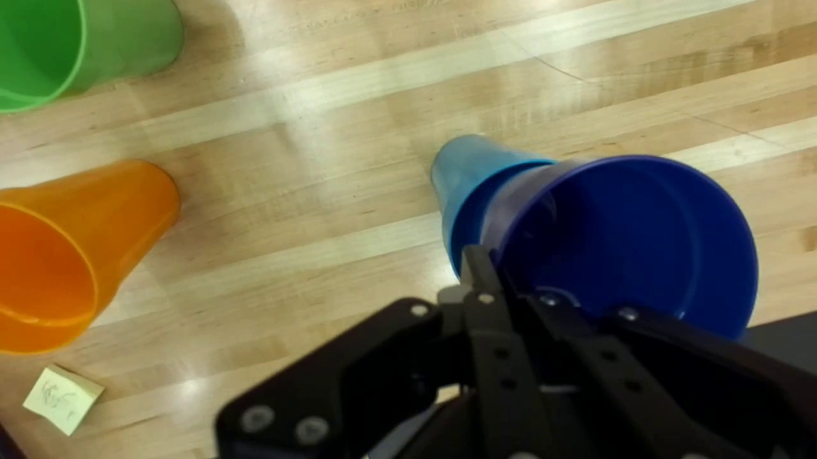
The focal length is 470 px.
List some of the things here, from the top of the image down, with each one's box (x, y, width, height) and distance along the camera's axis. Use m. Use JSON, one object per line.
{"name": "green cup", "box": [0, 0, 184, 113], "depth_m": 0.276}
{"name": "orange cup", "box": [0, 160, 179, 194], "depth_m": 0.317}
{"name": "yellow sticky note", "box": [23, 365, 81, 70], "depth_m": 0.422}

